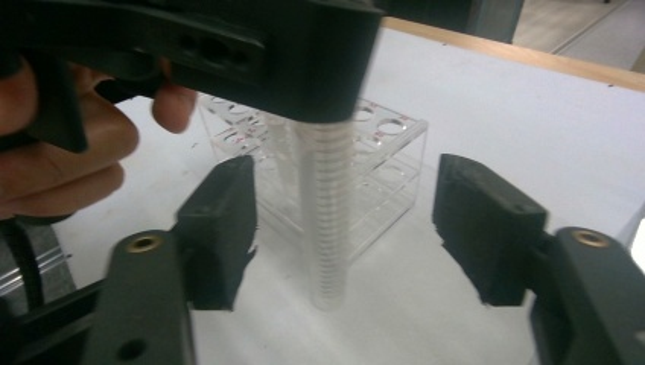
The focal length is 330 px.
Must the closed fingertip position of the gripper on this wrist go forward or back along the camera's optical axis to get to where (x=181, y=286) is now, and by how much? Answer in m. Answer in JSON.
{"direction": "back", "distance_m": 0.039}

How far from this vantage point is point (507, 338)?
0.175 meters

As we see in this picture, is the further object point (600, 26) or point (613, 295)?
point (600, 26)

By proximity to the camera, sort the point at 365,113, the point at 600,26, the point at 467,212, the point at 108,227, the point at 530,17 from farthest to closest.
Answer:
the point at 530,17
the point at 600,26
the point at 108,227
the point at 365,113
the point at 467,212

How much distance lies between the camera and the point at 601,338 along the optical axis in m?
0.062

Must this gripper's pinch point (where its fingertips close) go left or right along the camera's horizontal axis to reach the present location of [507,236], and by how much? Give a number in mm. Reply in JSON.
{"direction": "right", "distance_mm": 43}

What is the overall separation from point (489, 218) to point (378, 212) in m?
0.137

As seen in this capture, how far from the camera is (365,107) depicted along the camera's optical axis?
0.224m

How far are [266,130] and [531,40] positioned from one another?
2.568 metres

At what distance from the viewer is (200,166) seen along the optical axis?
11.87 inches

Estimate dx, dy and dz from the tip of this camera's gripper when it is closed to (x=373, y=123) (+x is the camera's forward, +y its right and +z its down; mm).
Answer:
(98, 24, -44)

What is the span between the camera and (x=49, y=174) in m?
0.090

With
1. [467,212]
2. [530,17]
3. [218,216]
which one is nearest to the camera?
[218,216]

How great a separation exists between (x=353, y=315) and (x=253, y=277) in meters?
0.069

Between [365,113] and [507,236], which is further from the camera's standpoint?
[365,113]

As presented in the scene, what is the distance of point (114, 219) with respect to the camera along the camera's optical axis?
10.18 inches

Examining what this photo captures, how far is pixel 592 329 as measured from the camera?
65 mm

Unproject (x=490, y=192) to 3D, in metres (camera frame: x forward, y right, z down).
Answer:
(0.099, 0.051, 0.003)

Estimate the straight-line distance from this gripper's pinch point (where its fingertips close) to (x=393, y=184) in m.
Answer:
0.149

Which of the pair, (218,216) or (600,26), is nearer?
(218,216)

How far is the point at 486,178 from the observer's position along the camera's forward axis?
0.352 ft

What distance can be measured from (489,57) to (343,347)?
1.345ft

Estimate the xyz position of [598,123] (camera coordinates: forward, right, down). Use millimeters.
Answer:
(307, 259, -55)

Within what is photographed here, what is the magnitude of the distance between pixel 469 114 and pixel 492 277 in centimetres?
27.1

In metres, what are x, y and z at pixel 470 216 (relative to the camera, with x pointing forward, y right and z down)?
(0.107, 0.048, 0.011)

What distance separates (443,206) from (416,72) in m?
0.330

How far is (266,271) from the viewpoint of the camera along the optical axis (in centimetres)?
21.7
